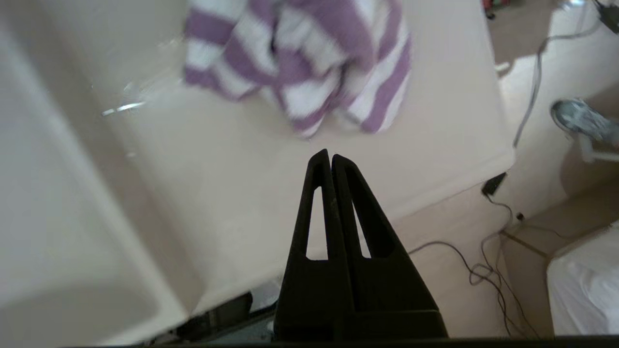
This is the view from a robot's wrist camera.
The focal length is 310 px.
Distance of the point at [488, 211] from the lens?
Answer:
1324 mm
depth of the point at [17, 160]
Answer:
307 mm
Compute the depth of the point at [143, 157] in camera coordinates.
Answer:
305 mm
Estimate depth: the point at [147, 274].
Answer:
277 mm
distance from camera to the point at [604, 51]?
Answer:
1231 mm
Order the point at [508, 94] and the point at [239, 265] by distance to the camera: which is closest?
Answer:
the point at [239, 265]
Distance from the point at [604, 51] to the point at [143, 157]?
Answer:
1702 mm
